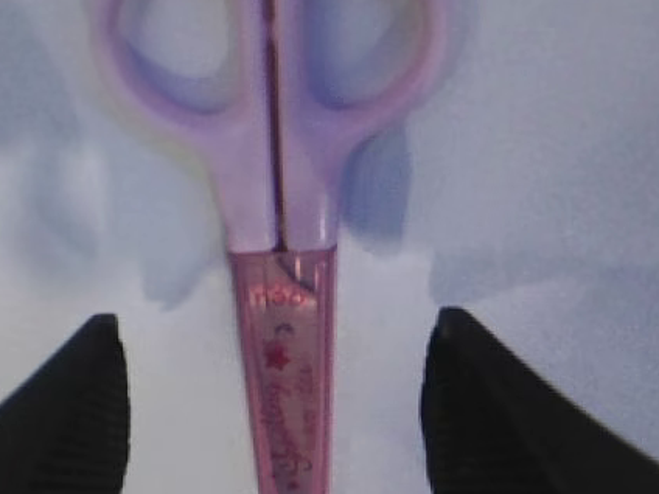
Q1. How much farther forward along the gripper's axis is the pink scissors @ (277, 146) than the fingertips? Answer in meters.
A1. 0.017 meters.

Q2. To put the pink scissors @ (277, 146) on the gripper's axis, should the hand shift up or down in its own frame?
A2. Up.

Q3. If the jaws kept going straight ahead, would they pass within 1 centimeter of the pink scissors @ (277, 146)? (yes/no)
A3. No.

